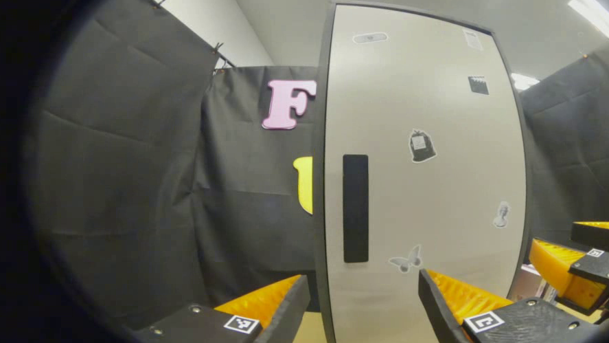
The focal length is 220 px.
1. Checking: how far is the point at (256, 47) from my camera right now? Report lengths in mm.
2065
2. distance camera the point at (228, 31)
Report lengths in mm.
1466
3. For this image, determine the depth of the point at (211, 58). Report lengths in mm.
1091
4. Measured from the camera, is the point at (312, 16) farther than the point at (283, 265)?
yes
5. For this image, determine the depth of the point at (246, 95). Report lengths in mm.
1102
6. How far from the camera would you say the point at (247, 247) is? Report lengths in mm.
870
